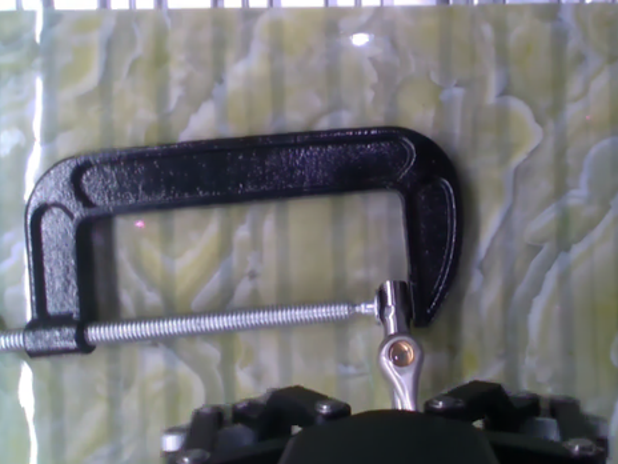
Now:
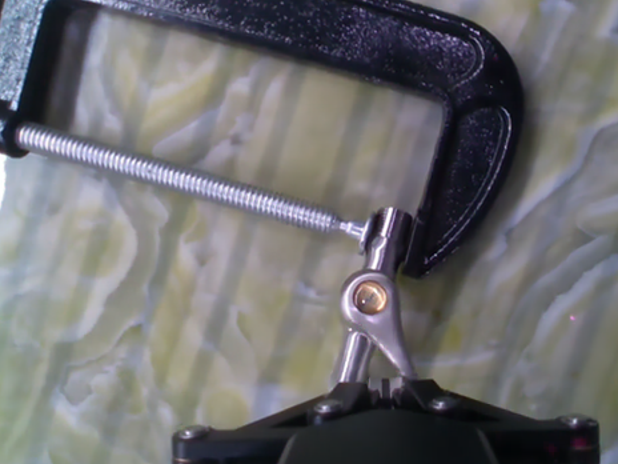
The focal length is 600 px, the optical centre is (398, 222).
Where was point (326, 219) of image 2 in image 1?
[344, 308]
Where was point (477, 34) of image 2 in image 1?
[403, 133]
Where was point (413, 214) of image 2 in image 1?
[405, 279]
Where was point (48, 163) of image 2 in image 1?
[112, 349]
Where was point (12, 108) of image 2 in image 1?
[75, 317]
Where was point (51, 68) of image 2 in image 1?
[91, 275]
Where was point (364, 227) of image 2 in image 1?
[374, 303]
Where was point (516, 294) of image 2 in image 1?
[503, 309]
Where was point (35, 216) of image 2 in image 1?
[115, 393]
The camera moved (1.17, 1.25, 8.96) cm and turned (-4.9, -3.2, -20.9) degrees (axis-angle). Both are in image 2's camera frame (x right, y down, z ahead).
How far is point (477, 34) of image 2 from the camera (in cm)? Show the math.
In image 1: (403, 133)
Lens distortion: small
Without the rotation = (403, 133) rotated by (4.9, 3.2, 20.9) degrees = (478, 94)
Shift in y = 94 − 34 = 60 px
Pixels from centre = 94 − 222 = -128 px
Depth = (focal length × move down − pixels from centre × move ahead) / shift = (600 × 1.25 − (-128) × 8.96) / 60 = (750 − (-1146.88)) / 60 = 1896.88 / 60 = 31.6 cm
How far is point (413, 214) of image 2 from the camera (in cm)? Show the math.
In image 1: (405, 279)
Lens distortion: small
Without the rotation = (405, 279) rotated by (4.9, 3.2, 20.9) degrees = (426, 233)
Shift in y = 233 − 214 = 19 px
Pixels from centre = 233 − 222 = 11 px
Depth = (focal length × move down − pixels from centre × move ahead) / shift = (600 × 1.25 − 11 × 8.96) / 19 = (750 − 98.56) / 19 = 651.44 / 19 = 34.3 cm
